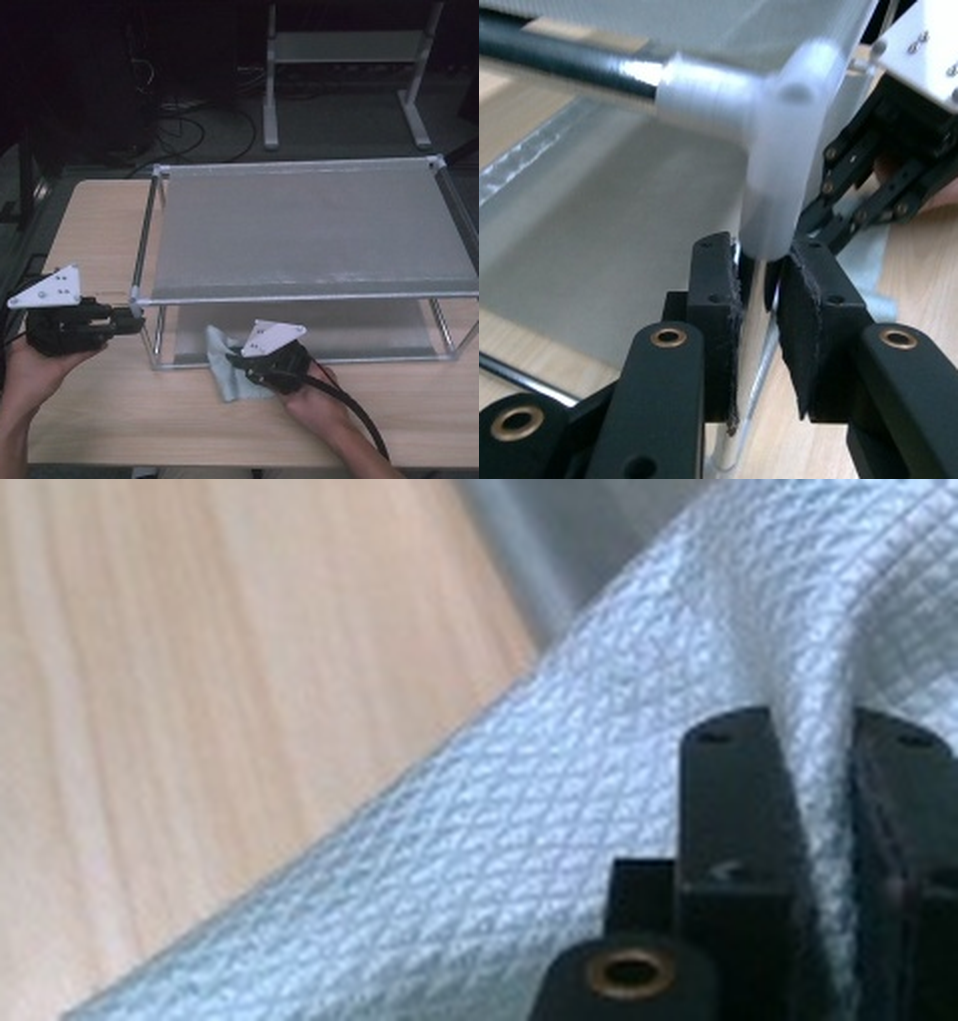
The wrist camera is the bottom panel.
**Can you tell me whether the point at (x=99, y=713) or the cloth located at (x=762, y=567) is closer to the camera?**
the cloth located at (x=762, y=567)

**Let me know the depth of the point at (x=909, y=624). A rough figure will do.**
94 mm

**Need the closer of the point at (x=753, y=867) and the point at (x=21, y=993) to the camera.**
the point at (x=753, y=867)

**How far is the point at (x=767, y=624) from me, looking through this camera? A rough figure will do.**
96 mm

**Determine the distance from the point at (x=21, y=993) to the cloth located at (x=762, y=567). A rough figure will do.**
93 mm

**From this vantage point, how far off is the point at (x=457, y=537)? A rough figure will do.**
171 mm

